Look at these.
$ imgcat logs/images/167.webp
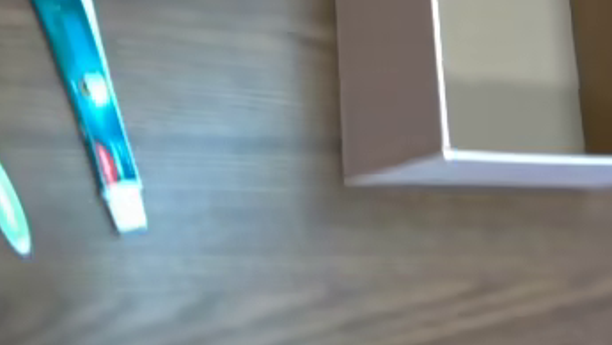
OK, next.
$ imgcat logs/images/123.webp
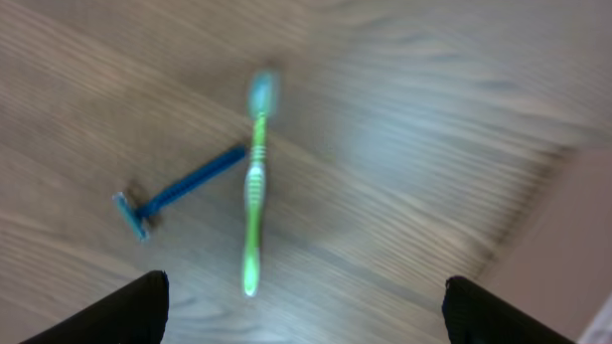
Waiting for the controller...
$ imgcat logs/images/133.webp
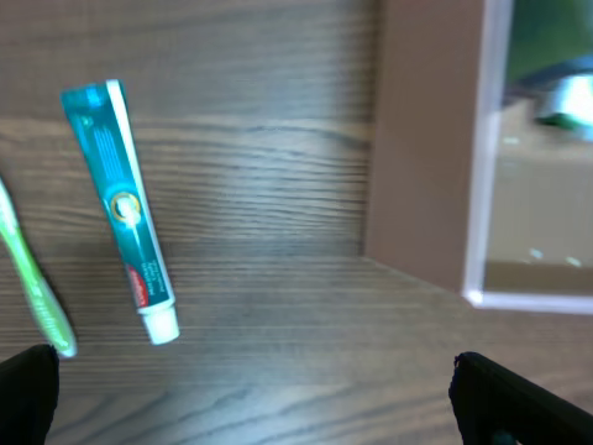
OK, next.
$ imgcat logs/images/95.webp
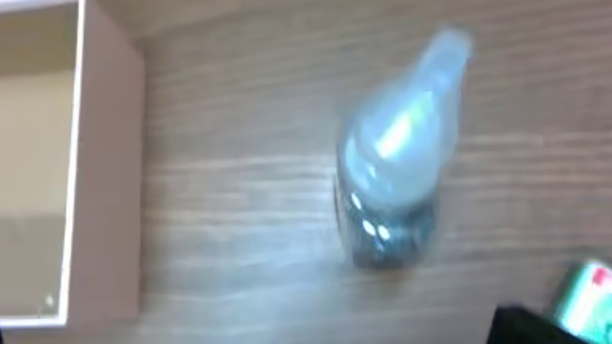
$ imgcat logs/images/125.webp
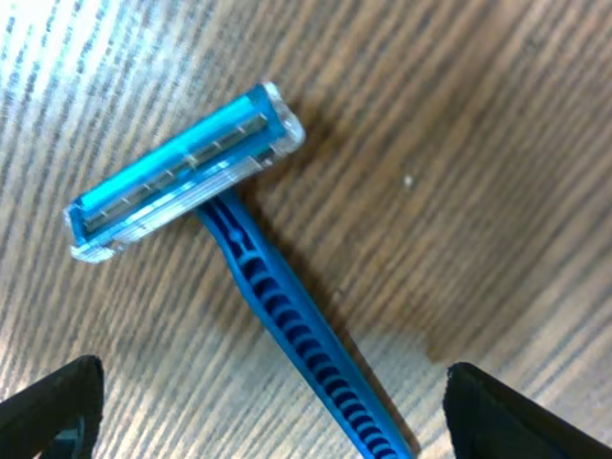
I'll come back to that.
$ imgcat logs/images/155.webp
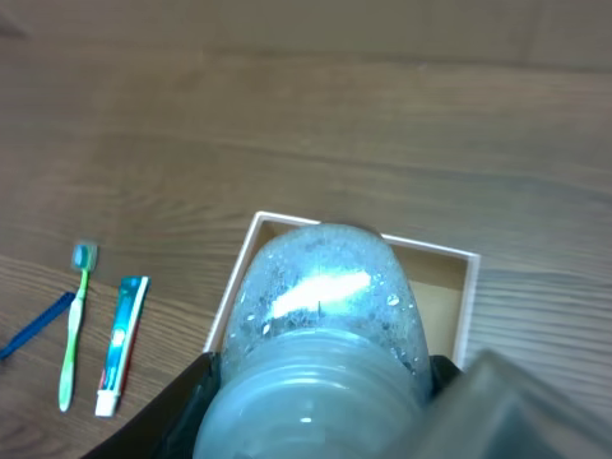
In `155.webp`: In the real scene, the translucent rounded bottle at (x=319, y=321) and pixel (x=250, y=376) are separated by 1.9 centimeters, point to point.
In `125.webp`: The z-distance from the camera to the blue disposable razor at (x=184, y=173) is 6.5 centimeters.
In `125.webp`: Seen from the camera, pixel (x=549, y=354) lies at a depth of 11.0 centimeters.
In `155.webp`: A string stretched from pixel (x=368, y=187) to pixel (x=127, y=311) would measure 29.9 centimeters.
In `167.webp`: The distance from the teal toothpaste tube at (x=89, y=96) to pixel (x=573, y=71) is 33.1 centimeters.
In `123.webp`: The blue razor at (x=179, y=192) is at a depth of 26.8 centimeters.
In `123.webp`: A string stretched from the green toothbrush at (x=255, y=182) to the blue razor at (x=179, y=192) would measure 6.3 centimeters.
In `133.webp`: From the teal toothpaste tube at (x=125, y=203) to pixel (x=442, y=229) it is 15.5 centimeters.
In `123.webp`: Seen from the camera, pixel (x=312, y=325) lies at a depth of 29.0 centimeters.
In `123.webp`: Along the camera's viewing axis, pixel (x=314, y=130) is 26.7 centimeters out.
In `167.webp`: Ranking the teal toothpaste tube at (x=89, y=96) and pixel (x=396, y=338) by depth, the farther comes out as pixel (x=396, y=338).
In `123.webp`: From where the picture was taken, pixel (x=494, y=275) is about 26.8 centimeters away.
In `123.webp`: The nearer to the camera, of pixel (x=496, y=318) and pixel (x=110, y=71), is pixel (x=496, y=318).
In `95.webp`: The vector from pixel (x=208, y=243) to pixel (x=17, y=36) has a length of 19.4 centimeters.
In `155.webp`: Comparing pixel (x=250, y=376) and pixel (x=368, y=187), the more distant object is pixel (x=368, y=187).
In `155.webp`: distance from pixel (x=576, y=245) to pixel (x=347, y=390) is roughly 40.4 centimeters
